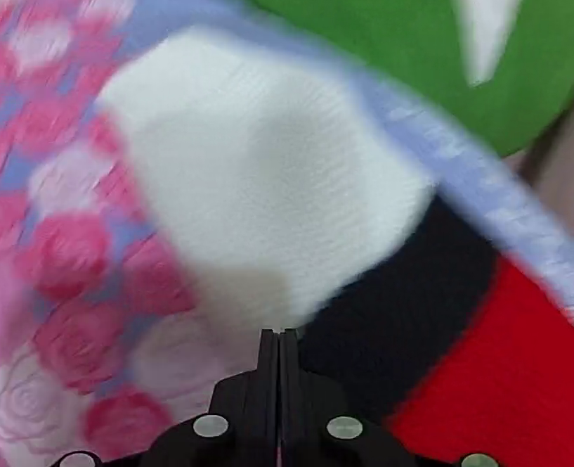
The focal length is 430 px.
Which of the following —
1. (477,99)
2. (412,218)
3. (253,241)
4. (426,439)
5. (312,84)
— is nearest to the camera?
(426,439)

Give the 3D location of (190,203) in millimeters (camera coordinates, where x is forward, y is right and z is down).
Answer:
(159, -36, -11)

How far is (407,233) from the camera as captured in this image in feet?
0.552

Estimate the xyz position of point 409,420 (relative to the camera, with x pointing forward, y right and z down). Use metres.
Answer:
(0.129, 0.041, 0.062)

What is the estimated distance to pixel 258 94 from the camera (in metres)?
0.187

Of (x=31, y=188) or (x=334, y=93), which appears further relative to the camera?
(x=334, y=93)

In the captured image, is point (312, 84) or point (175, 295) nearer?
point (175, 295)

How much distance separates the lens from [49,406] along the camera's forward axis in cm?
10.6

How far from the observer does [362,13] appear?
24.8cm

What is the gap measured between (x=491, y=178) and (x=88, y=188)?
220 mm

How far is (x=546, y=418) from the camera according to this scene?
140 millimetres

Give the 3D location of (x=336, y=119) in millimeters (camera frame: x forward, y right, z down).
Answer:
(187, 22, -51)

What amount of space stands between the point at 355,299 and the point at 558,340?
4.09 inches

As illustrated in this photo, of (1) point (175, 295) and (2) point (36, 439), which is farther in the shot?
(1) point (175, 295)

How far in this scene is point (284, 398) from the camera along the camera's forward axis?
0.089 metres

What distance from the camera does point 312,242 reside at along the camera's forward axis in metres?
0.155

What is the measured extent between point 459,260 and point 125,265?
0.427 feet

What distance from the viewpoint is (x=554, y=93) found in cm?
25.6

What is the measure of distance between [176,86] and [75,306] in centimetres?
10.8

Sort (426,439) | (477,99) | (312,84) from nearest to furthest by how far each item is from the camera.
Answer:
(426,439) < (312,84) < (477,99)

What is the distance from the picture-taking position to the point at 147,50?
0.216 meters

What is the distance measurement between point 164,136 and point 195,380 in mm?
99

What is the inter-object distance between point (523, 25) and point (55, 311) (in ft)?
0.997
